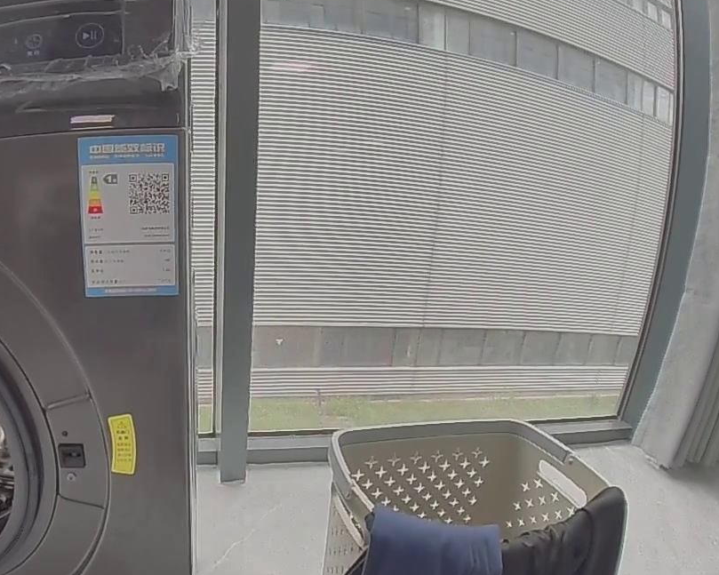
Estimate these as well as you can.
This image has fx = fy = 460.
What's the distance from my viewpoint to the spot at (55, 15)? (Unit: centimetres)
24.3 cm

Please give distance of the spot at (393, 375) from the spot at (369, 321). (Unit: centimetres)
18.2 cm

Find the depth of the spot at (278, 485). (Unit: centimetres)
106.2 cm

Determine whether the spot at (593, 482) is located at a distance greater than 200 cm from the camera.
no

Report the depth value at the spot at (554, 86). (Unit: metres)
1.336 m

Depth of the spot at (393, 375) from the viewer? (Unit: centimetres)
131.8 cm

